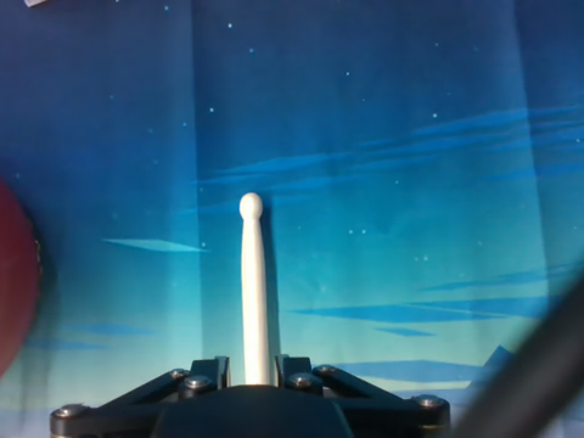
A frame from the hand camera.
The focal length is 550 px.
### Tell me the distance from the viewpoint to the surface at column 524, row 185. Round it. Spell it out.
Fifteen inches

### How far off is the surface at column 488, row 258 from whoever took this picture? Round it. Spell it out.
Fourteen inches

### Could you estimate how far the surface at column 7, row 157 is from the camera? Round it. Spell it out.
Fourteen inches

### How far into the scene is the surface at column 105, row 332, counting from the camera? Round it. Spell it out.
Thirteen inches

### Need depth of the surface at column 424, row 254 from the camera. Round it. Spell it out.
Fourteen inches

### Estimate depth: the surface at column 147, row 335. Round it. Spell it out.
Fourteen inches

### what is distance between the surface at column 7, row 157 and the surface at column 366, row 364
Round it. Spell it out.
Ten inches

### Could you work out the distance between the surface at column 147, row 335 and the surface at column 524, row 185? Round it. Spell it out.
Ten inches

